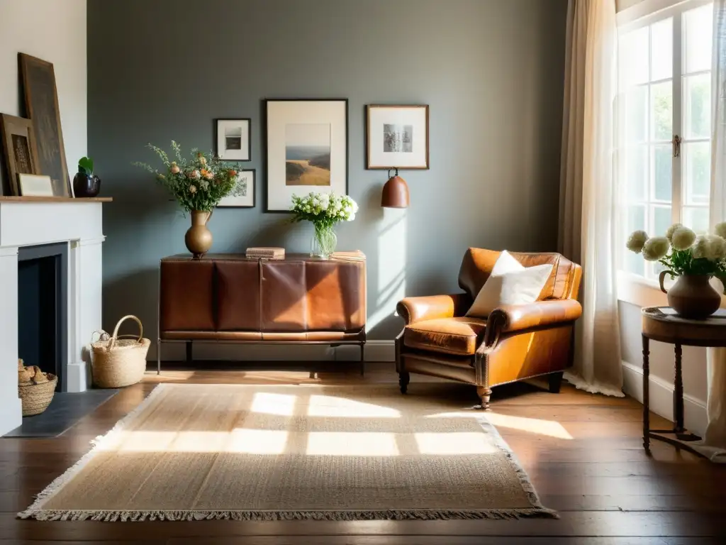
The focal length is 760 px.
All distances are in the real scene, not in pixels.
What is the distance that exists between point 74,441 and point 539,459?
2.35m

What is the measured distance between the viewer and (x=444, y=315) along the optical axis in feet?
17.0

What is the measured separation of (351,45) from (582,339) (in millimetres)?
2791

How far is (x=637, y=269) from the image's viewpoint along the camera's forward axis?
5.00 m

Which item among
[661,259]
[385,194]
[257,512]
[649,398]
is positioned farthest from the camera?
[385,194]

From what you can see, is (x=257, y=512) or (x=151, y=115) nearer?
(x=257, y=512)

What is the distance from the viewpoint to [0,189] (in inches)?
169

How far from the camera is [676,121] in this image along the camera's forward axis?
4.41 m

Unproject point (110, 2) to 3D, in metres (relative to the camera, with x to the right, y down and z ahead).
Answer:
(-1.93, -2.06, 5.79)

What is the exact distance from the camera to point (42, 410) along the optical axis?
4422 mm

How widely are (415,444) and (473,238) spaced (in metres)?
2.45

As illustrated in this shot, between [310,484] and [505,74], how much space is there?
379 centimetres

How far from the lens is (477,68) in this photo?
19.2 feet

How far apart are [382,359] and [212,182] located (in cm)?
189

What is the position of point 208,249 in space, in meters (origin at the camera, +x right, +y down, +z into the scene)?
(-1.14, -0.17, 5.57)

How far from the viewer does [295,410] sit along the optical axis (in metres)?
4.54

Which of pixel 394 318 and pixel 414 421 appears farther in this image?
pixel 394 318

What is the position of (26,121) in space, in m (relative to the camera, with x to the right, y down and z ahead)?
(-2.04, -0.91, 4.59)

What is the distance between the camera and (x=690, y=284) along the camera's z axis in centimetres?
354

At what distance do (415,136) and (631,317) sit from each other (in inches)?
83.0

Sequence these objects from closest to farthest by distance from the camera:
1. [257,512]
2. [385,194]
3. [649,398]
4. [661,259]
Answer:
[257,512], [661,259], [649,398], [385,194]

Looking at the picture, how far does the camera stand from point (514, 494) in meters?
3.17
